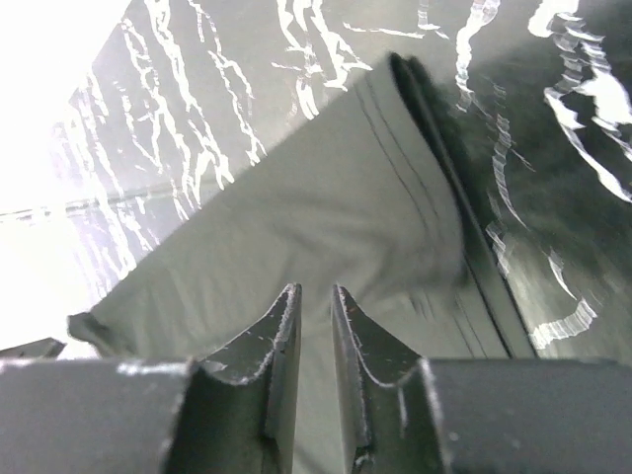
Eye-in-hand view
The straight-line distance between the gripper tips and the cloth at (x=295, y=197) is 9.1 centimeters.
